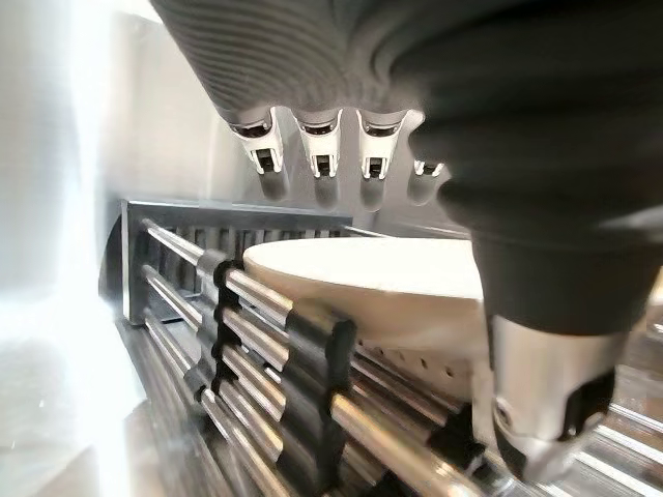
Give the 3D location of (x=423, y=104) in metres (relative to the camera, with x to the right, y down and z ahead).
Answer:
(0.016, -0.031, 0.062)

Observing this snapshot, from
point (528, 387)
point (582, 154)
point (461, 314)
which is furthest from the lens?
point (461, 314)

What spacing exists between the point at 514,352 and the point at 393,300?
0.043 meters

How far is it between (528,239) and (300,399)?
3.44 inches

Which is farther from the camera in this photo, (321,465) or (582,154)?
(321,465)

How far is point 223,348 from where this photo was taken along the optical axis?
166 millimetres

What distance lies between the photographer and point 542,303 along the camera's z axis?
6.1cm

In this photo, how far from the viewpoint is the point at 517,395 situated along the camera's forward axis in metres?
0.072

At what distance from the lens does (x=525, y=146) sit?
0.165 ft

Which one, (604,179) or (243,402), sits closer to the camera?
(604,179)

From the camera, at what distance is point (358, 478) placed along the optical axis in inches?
5.38

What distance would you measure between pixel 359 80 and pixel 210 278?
0.121 meters

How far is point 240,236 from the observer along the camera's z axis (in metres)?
0.404

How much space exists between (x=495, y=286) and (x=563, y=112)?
3.3 centimetres

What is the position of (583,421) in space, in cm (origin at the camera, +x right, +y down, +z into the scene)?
(5.2, 3.3, 6.8)

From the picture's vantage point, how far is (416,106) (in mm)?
65

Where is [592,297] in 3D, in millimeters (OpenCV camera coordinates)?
(44, 5, 56)

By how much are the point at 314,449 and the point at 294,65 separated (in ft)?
0.374

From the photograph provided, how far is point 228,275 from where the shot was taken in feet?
0.517

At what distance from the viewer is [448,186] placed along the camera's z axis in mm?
67

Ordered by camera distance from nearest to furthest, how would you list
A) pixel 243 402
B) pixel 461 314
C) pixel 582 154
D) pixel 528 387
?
pixel 582 154, pixel 528 387, pixel 461 314, pixel 243 402

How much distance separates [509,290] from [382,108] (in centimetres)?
5.7

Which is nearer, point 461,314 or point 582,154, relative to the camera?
point 582,154
